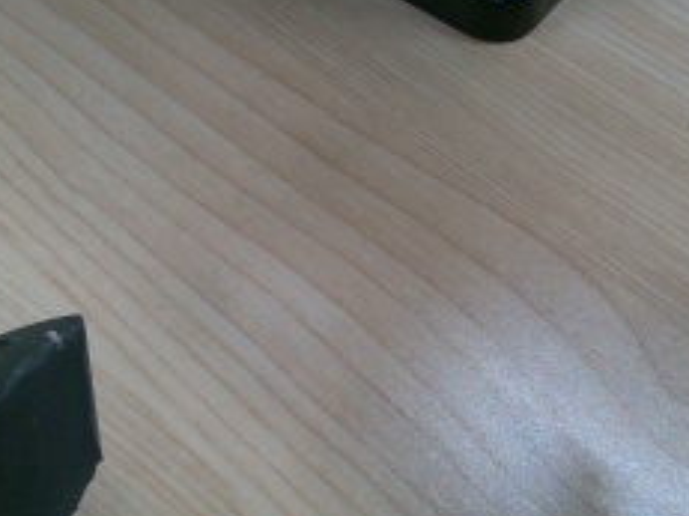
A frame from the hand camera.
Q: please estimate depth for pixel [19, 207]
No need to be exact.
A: 6 in
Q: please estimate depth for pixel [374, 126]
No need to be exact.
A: 7 in
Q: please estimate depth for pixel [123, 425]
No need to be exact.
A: 5 in
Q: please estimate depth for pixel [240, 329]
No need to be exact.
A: 6 in
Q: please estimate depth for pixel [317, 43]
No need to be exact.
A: 7 in
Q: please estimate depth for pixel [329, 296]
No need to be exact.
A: 6 in
